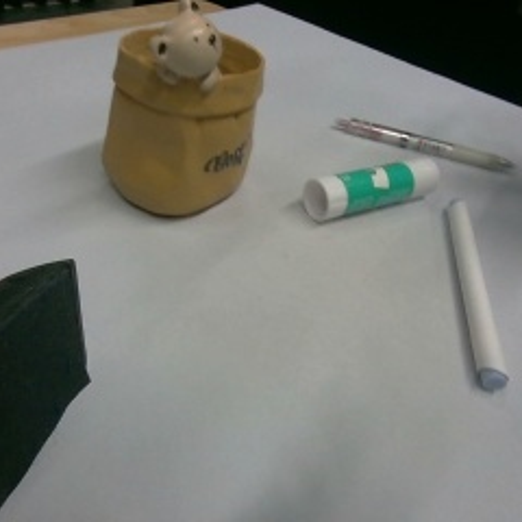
Query: For the glue stick at pixel (x=357, y=190), is its width over 0.056 m?
Result: no
